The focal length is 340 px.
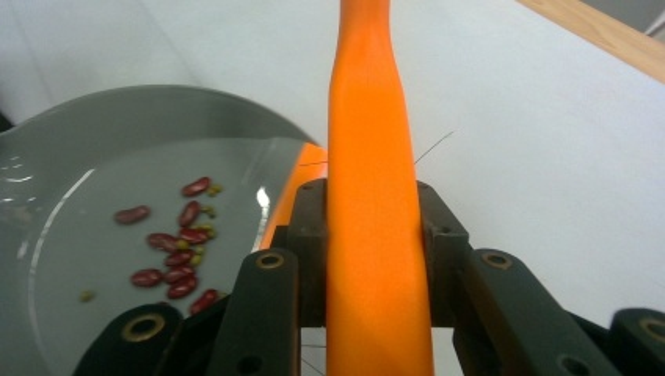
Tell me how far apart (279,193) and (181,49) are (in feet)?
0.516

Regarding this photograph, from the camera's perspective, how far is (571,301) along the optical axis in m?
0.175

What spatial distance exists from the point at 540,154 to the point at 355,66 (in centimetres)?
17.7

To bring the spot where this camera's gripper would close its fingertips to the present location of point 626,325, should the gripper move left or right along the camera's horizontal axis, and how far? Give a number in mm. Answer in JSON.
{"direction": "right", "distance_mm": 40}

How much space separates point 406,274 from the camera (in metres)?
0.076

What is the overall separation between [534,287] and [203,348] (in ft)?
0.206

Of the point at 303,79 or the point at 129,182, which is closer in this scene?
the point at 129,182

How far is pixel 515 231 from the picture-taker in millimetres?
195

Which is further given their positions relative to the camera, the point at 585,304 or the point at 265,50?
the point at 265,50

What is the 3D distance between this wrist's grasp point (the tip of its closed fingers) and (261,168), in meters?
0.114

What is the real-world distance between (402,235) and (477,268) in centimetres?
1.8

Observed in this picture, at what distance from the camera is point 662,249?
192 millimetres

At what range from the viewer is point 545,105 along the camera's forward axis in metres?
0.250

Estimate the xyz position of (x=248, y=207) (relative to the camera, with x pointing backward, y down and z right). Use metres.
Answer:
(-0.197, 0.012, -0.048)

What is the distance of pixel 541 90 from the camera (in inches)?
10.17

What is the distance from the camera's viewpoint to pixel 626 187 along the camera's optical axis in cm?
21.4

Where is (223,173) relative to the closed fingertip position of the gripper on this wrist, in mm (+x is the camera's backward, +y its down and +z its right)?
(-97, -15, -75)

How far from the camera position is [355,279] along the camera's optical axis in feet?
0.249

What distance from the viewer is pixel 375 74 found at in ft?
0.346

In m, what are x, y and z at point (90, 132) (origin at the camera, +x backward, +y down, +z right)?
(-0.194, -0.032, -0.139)

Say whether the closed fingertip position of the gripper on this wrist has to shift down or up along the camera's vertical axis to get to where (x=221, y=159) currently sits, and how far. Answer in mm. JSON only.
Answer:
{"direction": "up", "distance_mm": 24}

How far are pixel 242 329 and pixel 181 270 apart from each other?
140 millimetres

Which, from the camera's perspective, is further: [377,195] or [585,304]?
[585,304]

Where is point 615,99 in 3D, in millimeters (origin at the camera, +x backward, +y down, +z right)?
(-256, -67, 214)

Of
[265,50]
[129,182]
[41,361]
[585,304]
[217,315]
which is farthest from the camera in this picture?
[265,50]

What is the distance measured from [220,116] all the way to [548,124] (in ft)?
0.740

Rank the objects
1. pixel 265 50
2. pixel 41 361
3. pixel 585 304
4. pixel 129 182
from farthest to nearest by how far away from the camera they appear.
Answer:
1. pixel 265 50
2. pixel 129 182
3. pixel 585 304
4. pixel 41 361
